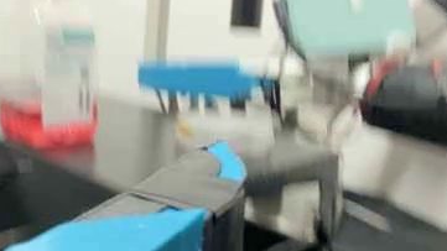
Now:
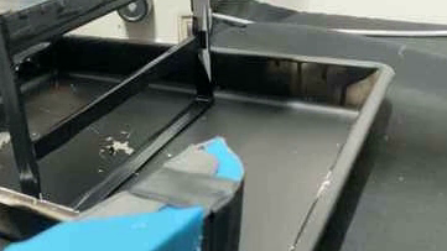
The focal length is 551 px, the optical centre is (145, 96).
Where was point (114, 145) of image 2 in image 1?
out of view
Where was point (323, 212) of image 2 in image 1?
out of view
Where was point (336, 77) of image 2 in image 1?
out of view
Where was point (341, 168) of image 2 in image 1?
out of view
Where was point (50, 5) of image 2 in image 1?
hidden
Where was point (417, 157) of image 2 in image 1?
out of view
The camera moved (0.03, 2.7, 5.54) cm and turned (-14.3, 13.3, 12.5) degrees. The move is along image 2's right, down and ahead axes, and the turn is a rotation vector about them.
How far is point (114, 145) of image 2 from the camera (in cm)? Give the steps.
Match in image 1: out of view, so can't triangulate
Estimated depth ≈ 46.9 cm
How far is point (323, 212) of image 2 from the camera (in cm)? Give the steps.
Match in image 1: out of view, so can't triangulate
Estimated depth ≈ 28.5 cm
